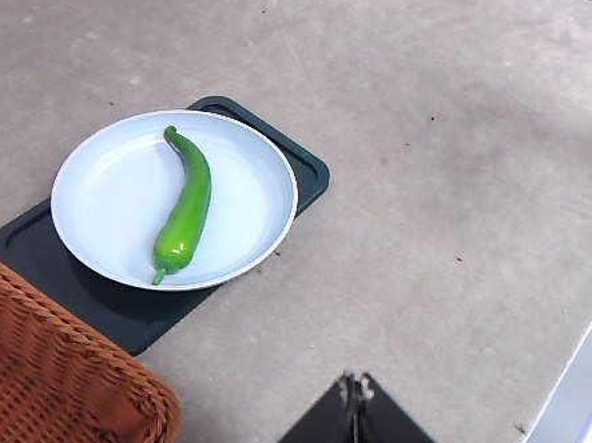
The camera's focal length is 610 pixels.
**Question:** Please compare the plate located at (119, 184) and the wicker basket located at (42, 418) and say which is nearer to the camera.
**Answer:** the wicker basket

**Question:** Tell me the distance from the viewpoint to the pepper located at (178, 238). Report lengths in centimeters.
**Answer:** 49.3 cm

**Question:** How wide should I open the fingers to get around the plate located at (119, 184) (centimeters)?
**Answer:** 20.1 cm

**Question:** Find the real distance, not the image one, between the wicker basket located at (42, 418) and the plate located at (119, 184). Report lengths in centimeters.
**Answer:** 21.8 cm

